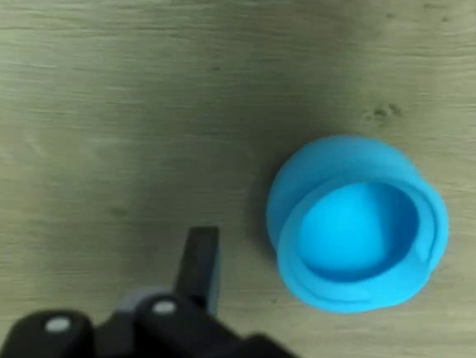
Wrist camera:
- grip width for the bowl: 100 millimetres
